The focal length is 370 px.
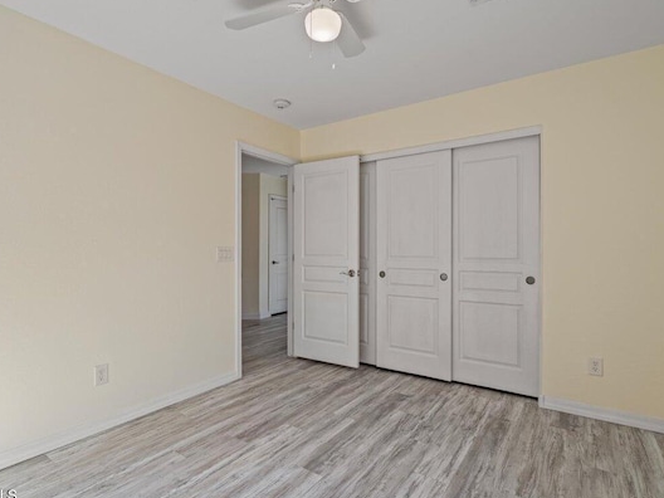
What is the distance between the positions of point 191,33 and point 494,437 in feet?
10.2

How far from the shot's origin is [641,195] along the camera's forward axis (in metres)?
2.44

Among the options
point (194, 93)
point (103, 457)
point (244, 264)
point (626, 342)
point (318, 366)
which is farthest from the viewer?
point (244, 264)

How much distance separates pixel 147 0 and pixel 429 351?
127 inches

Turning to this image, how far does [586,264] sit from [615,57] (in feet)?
4.63

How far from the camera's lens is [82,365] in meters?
2.30

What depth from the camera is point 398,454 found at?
6.94 feet

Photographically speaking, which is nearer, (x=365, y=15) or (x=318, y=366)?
(x=365, y=15)

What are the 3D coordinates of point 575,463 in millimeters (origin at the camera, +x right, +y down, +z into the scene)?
(1317, 1162, 2016)

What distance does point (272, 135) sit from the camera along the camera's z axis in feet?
12.3

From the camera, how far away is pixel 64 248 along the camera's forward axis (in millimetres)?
2227

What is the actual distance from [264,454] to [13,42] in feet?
8.84

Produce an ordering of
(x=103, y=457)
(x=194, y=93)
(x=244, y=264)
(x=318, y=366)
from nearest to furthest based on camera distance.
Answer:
1. (x=103, y=457)
2. (x=194, y=93)
3. (x=318, y=366)
4. (x=244, y=264)

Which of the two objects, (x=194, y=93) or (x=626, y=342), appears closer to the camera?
(x=626, y=342)

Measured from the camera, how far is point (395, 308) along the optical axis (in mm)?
3576

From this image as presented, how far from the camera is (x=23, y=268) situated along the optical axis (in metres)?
2.06

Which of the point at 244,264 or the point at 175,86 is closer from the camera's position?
the point at 175,86

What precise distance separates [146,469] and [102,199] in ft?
5.41

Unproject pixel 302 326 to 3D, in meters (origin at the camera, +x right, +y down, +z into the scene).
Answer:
(-0.32, 0.83, 3.98)

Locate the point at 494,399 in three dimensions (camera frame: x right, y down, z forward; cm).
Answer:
(127, 117, 290)

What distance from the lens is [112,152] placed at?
247 cm

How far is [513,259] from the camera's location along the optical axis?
298 centimetres

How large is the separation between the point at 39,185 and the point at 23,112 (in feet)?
1.33
